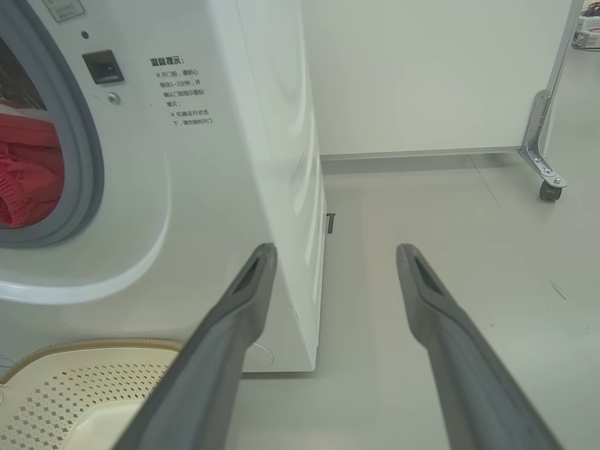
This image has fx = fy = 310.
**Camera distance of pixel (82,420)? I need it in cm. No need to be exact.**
Looks like 46 cm.

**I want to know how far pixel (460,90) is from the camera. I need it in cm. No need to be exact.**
About 75 cm from the camera.

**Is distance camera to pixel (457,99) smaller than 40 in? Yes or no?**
Yes

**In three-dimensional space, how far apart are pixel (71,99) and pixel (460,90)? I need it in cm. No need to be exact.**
Around 80 cm, point to point.

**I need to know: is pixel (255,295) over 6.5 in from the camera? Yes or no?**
No

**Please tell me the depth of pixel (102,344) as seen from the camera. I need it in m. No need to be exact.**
0.42 m, roughly.

